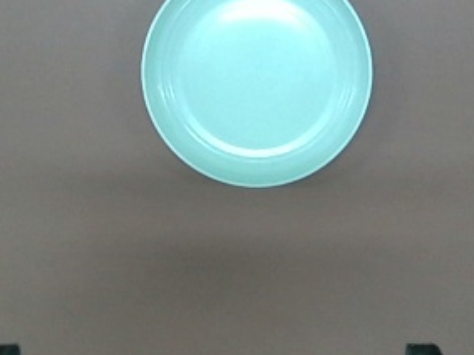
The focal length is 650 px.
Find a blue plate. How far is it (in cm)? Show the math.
Location: (257, 51)
Edge pixels: (141, 72), (370, 72)
Size in pixels = 370 - 141 = 229 px
Physical size ≈ 19.7 cm
Distance = focal length × physical size / size in pixels = 650 × 19.7 / 229 = 55.9 cm
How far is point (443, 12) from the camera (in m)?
0.575
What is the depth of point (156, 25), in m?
0.550
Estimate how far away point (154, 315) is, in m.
0.610
